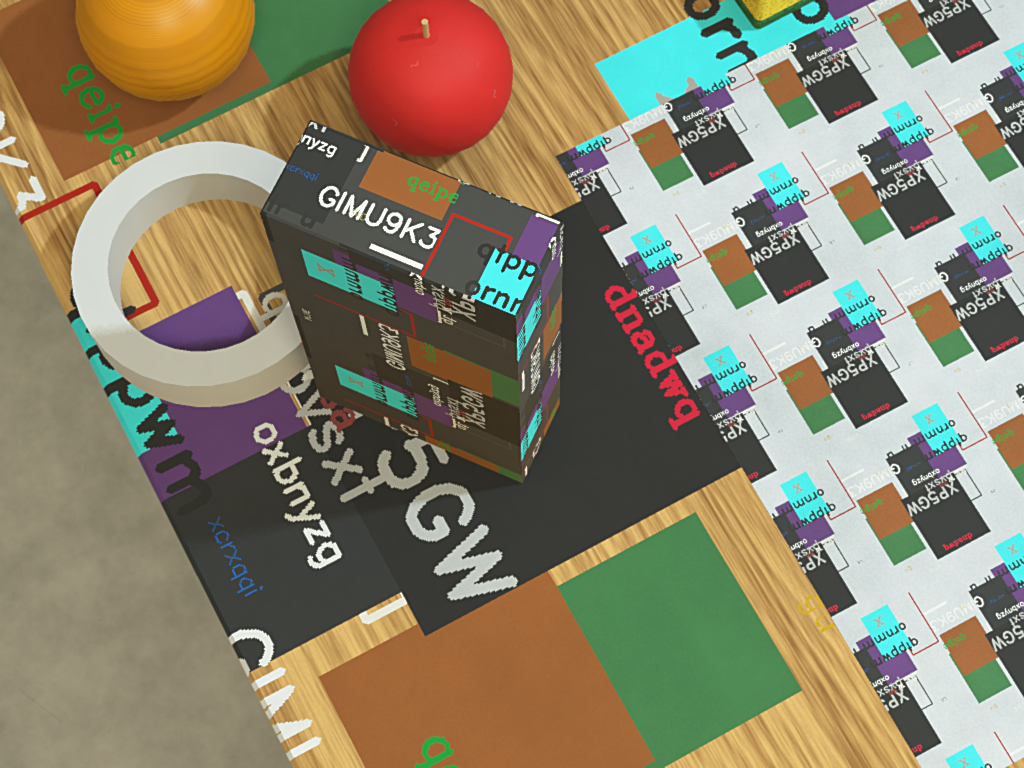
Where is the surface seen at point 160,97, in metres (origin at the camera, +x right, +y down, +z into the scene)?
(-0.142, -0.115, 0.775)

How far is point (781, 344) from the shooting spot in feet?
2.499

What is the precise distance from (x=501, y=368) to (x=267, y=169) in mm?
182

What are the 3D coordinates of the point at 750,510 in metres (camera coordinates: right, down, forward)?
(0.092, 0.049, 0.739)

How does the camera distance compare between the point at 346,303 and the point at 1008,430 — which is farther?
the point at 1008,430

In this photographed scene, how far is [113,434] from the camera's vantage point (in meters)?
1.755

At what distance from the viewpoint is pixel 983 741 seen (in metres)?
0.707

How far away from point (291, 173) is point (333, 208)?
0.72 inches

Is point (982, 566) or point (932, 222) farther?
point (932, 222)

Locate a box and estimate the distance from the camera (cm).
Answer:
(421, 297), 60.2 cm

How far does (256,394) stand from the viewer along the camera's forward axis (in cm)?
75.5

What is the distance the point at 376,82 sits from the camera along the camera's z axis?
0.747 metres

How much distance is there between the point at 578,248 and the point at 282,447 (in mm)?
144

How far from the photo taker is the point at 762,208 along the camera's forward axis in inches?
30.78

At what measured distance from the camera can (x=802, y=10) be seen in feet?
2.668

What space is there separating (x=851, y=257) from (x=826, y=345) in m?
0.040

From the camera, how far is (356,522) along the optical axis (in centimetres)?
74.0

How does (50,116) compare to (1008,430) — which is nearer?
(1008,430)
